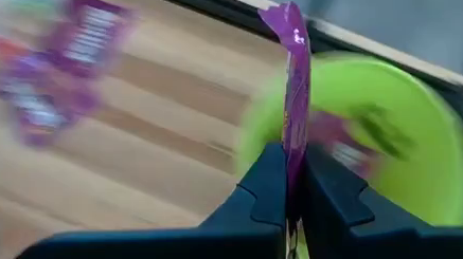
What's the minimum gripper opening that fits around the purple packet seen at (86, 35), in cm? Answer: 6.3 centimeters
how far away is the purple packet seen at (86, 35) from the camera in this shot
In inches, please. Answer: 13.3 inches
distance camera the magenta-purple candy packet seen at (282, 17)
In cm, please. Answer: 10.4 centimeters
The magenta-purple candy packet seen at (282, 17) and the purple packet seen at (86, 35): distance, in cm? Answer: 29.6 centimeters
